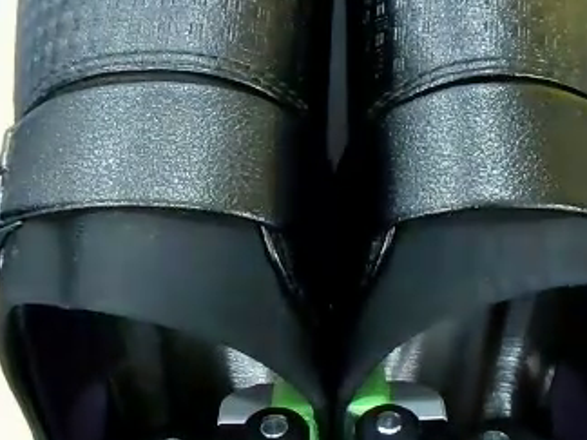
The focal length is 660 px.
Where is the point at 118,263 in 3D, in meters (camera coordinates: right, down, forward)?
(-0.027, 0.007, 0.099)

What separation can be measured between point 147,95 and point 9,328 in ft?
0.158

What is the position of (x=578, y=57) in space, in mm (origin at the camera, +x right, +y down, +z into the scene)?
(52, -30, 110)

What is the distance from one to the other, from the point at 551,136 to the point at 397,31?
0.036 meters

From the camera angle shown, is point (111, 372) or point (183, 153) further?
point (111, 372)

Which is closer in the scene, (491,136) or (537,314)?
(491,136)

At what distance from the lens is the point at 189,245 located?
10.3 centimetres

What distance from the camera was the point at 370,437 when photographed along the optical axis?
102 millimetres

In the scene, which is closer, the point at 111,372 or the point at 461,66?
the point at 461,66

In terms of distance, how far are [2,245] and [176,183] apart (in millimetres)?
37

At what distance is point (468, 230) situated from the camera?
0.104m

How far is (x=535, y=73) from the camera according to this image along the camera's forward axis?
0.108m

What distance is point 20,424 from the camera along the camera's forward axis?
1.068 ft

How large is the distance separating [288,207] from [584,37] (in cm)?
6.4

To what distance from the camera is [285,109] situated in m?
0.118

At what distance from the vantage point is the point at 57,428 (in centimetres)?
12.3

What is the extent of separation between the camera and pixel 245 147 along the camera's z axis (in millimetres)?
111

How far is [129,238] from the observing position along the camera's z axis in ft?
0.332

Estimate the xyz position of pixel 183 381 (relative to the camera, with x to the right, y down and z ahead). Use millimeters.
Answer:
(-24, 36, 142)

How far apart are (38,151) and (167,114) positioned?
0.080 feet

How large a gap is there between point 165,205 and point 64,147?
0.85 inches
